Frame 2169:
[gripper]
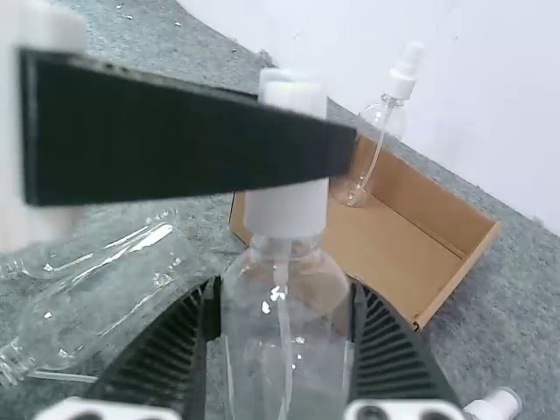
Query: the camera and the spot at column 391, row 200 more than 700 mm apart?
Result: No.
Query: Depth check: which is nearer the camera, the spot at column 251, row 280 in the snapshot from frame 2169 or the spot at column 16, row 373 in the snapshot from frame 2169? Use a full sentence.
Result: Between the spot at column 251, row 280 in the snapshot from frame 2169 and the spot at column 16, row 373 in the snapshot from frame 2169, the one that comes first in depth is the spot at column 251, row 280 in the snapshot from frame 2169.
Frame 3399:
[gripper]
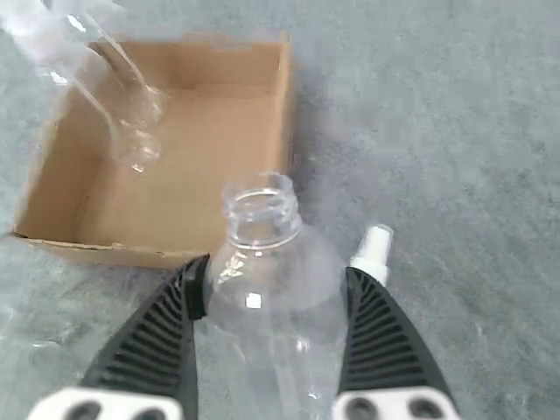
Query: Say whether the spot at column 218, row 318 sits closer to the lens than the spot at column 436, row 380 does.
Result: No.
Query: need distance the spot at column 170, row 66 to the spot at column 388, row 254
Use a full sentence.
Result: The distance separating the spot at column 170, row 66 and the spot at column 388, row 254 is roughly 233 mm.
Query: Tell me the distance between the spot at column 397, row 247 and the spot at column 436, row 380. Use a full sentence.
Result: A straight line from the spot at column 397, row 247 to the spot at column 436, row 380 would be 196 mm long.
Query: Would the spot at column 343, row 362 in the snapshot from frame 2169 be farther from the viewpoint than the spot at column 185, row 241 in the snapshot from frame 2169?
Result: No.
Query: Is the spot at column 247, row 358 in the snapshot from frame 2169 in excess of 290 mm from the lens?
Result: No.
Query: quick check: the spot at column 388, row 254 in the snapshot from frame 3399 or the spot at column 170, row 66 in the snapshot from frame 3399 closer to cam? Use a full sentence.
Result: For the spot at column 388, row 254 in the snapshot from frame 3399 versus the spot at column 170, row 66 in the snapshot from frame 3399, closer to the camera is the spot at column 388, row 254 in the snapshot from frame 3399.
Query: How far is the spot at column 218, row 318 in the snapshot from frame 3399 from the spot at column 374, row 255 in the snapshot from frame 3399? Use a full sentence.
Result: A string stretched from the spot at column 218, row 318 in the snapshot from frame 3399 to the spot at column 374, row 255 in the snapshot from frame 3399 would measure 157 mm.
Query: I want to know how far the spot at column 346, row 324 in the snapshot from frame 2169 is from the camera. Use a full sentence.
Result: The z-distance from the camera to the spot at column 346, row 324 in the snapshot from frame 2169 is 122 mm.
